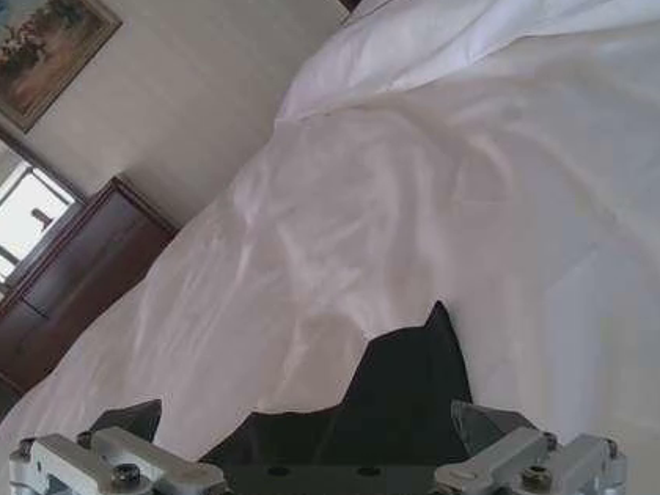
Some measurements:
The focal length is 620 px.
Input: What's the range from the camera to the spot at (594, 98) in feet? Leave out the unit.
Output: 1.3
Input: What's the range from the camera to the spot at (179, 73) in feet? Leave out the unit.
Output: 11.2
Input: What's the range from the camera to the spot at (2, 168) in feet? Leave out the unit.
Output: 10.5
